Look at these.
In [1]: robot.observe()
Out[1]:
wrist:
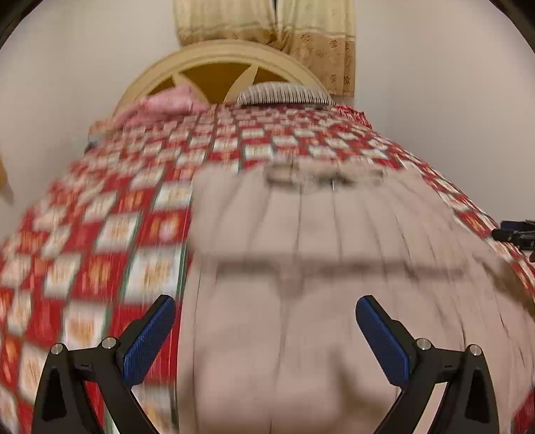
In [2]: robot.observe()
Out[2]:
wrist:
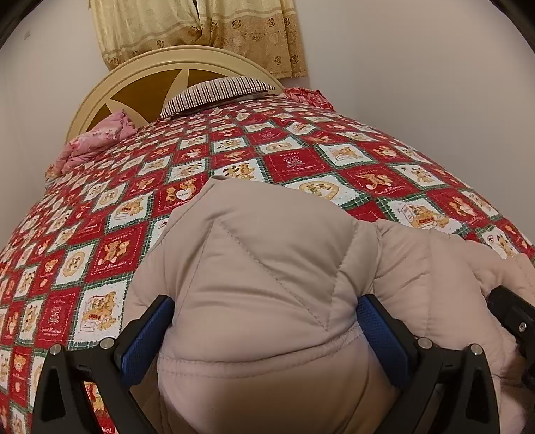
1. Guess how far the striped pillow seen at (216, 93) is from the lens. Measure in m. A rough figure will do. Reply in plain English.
That's 1.03 m.
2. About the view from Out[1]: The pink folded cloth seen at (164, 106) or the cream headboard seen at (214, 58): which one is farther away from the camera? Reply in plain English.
The cream headboard sits farther back.
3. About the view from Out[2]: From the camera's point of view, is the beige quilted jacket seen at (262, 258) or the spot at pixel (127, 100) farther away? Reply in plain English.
The spot at pixel (127, 100) is deeper.
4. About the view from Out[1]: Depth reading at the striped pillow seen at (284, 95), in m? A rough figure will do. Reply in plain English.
Roughly 1.23 m.
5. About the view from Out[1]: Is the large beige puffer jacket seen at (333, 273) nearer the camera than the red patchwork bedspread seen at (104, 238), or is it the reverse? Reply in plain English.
The large beige puffer jacket.
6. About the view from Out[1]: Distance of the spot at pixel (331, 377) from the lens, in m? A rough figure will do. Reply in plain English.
About 0.13 m from the camera.
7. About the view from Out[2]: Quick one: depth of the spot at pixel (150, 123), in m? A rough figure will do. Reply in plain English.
The depth is 1.27 m.
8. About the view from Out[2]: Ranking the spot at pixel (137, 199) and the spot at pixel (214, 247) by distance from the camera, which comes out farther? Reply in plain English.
The farther one is the spot at pixel (137, 199).
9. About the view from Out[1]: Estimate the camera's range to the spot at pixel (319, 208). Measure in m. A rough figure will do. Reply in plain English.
Maybe 0.30 m.
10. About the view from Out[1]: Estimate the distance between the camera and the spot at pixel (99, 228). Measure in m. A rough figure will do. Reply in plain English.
About 0.30 m from the camera.
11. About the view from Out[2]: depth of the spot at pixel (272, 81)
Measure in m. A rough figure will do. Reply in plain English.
1.33 m, roughly.
